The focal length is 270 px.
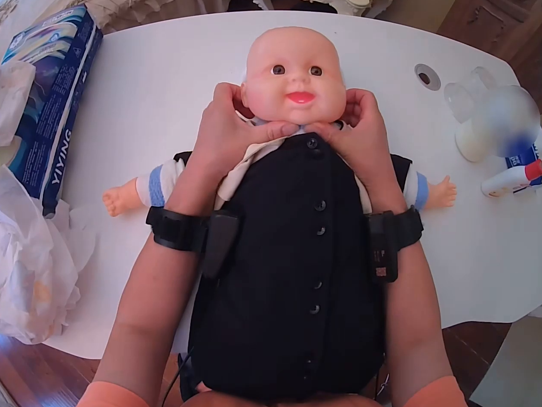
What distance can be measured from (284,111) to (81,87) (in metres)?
0.33

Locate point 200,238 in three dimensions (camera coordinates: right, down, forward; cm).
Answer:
(-6.8, 3.4, 25.1)

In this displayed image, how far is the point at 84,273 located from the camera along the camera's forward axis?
11.30 inches

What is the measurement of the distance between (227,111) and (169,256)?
0.16 meters

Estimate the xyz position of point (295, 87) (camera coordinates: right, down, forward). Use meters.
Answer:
(0.024, -0.103, 0.219)

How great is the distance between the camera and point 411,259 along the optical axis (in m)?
0.25

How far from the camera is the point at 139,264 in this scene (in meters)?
0.24

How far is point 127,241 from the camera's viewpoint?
306 millimetres

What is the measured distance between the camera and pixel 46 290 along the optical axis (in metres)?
0.21

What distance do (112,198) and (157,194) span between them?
0.225ft

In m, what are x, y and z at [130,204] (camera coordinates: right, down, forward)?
(-0.175, 0.002, 0.298)

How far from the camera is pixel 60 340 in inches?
10.14

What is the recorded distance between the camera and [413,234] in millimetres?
253

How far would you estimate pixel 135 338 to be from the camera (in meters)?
0.20

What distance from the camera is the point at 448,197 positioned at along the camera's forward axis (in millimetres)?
314

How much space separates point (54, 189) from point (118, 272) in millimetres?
148
